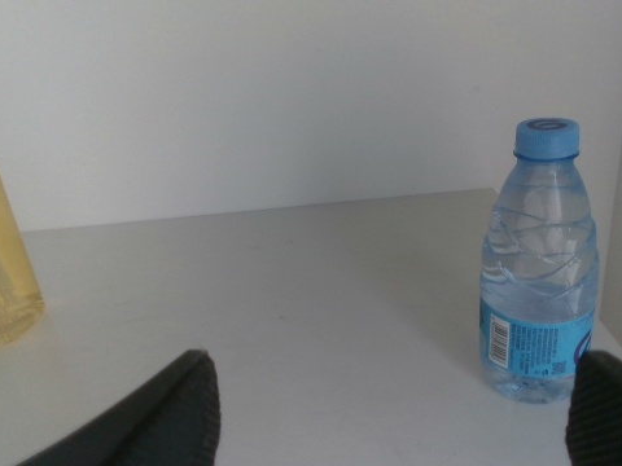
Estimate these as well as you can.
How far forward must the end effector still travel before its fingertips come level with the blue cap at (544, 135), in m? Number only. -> 0.197
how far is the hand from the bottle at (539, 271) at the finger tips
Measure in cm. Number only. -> 21.6
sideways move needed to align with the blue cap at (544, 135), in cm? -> right 8.4
